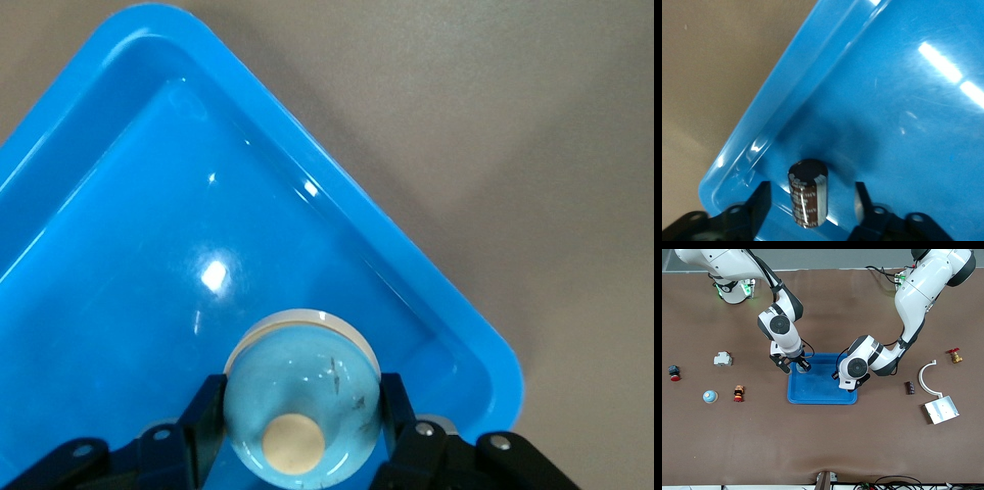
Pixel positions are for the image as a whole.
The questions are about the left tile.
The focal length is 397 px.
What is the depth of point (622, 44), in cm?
18.6
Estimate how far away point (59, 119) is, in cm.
18.0
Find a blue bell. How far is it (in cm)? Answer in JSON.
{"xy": [301, 410], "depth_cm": 12.3}
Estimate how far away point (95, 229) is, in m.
0.219
